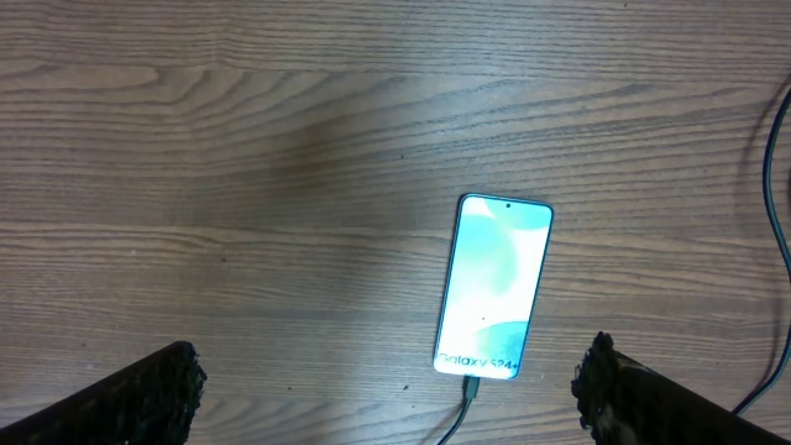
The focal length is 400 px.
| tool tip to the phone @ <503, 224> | 24.2 cm |
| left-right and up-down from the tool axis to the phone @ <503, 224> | right by 8.5 cm; down by 6.9 cm |
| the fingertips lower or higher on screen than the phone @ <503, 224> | lower |
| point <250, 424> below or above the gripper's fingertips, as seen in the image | below |
